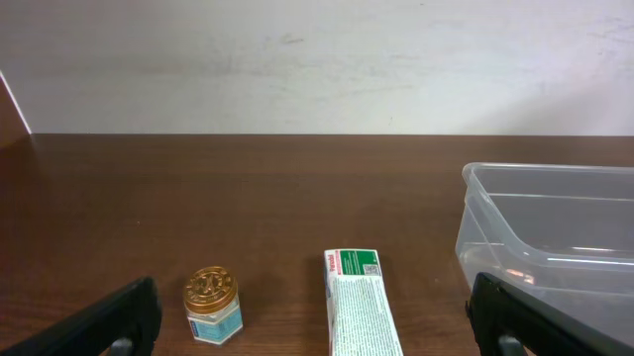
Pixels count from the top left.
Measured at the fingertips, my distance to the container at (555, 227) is 352 millimeters.
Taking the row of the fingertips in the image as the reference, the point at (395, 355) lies below it.
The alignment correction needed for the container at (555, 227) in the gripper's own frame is 253 millimeters right and 124 millimeters down.
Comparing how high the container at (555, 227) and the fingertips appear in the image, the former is higher.
